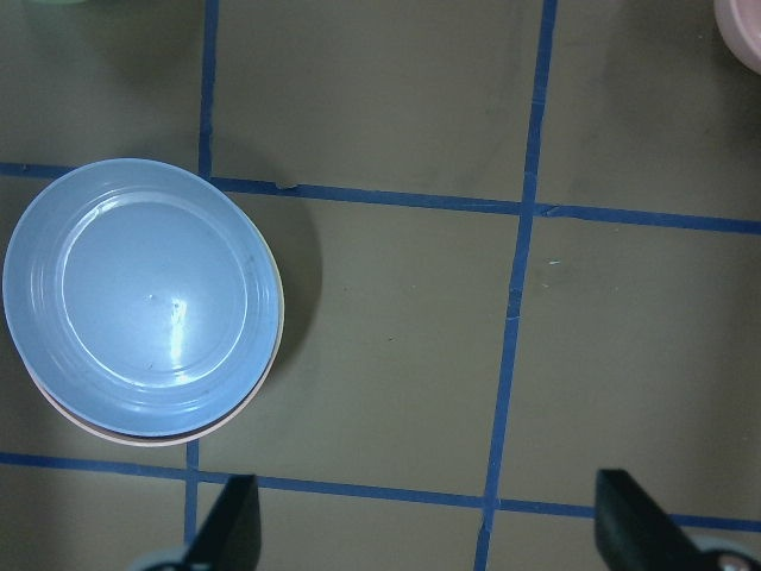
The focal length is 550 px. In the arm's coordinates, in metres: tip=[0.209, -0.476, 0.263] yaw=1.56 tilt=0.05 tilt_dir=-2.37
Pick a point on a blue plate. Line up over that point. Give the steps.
Blue plate: pixel (144, 292)
Going straight down, the gripper lands at: (410, 331)
Offset right in the picture ≈ -0.206 m
Offset up in the picture ≈ 0.036 m
Picture right, in the arm's axes = (cos(yaw), sin(yaw)) = (cos(1.56), sin(1.56)) = (0.011, 1.000)
Picture up, in the arm's axes = (-sin(yaw), cos(yaw)) = (-1.000, 0.011)
Move = offset right × picture right + offset up × picture up = -0.206 × (0.011, 1.000) + 0.036 × (-1.000, 0.011) = (-0.038, -0.206) m
New position = tip + move = (0.209, -0.476) + (-0.038, -0.206) = (0.171, -0.682) m
Distance to move = √((-0.038)² + (-0.206)²) = 0.209 m
Already lined up (within 0.02 m)? 0.209 ≥ 0.02, so no
